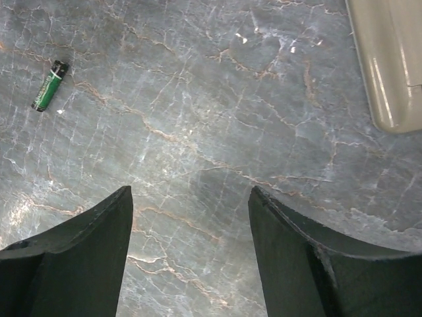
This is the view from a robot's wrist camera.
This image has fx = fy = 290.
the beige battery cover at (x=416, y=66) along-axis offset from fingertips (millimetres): 44
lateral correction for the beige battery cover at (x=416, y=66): right
